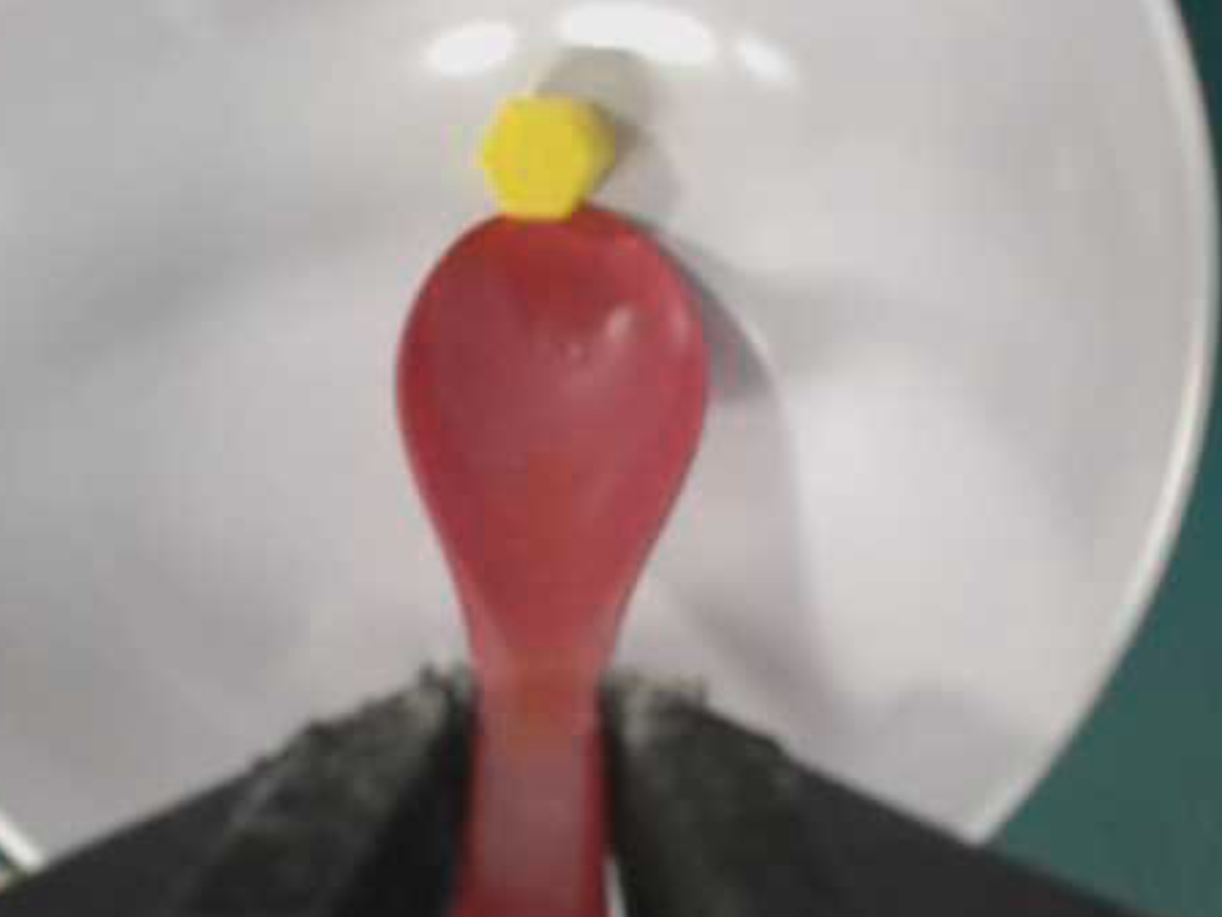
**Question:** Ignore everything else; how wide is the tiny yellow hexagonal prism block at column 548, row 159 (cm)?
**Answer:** I'd put it at 1.6 centimetres.

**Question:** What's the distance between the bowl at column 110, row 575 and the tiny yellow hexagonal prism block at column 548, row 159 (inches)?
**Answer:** Just about 2.8 inches.

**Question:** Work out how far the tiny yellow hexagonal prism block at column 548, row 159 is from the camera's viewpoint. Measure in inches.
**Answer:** Around 7.9 inches.

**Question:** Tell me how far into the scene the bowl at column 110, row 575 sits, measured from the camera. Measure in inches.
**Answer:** The depth is 8.4 inches.

